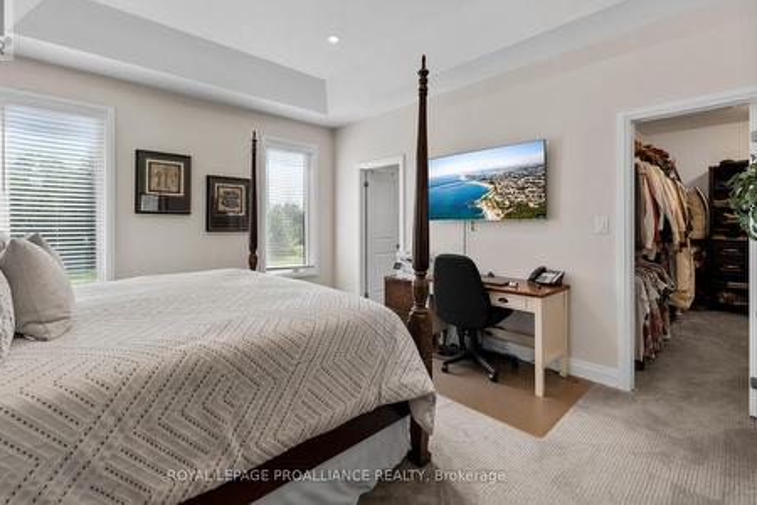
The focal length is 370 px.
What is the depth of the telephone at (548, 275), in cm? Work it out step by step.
Edge pixels: (530, 272), (563, 280)
True size across the view ≈ 26.7 cm
Size in pixels = √((563 − 530)² + (280 − 272)²) = 34 px
Depth = focal length × true size / size in pixels = 370 × 26.7 / 34 = 290.6 cm
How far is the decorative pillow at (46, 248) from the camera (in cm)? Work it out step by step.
Edge pixels: (25, 236), (65, 269)
True size across the view ≈ 24.1 cm
Size in pixels = √((65 − 25)² + (269 − 236)²) = 52 px
Depth = focal length × true size / size in pixels = 370 × 24.1 / 52 = 171.5 cm
